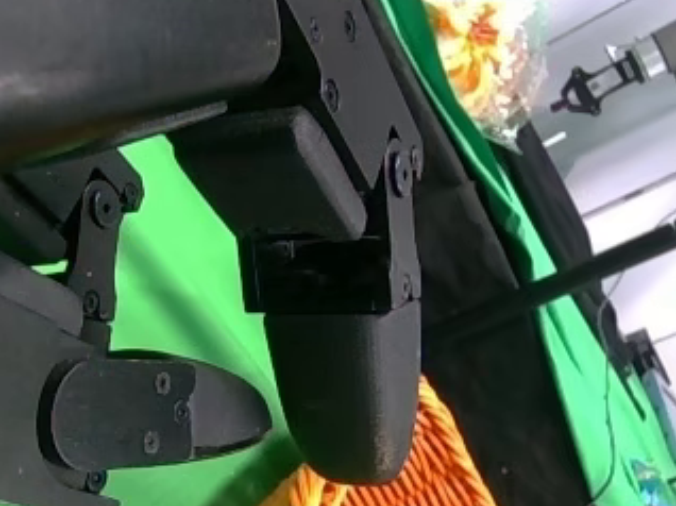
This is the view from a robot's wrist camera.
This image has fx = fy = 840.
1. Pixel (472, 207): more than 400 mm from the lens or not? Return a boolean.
True
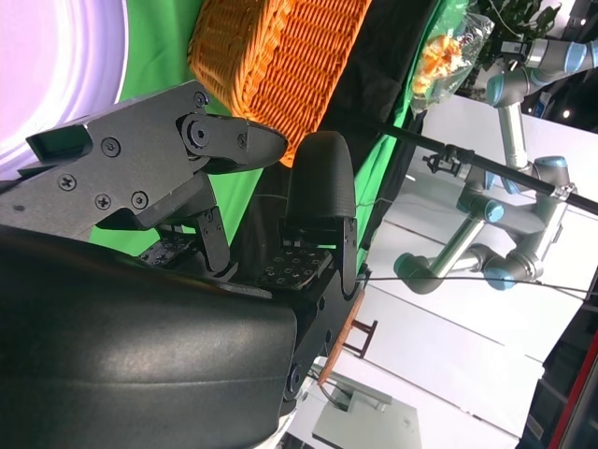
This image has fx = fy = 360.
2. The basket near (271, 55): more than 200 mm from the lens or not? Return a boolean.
True
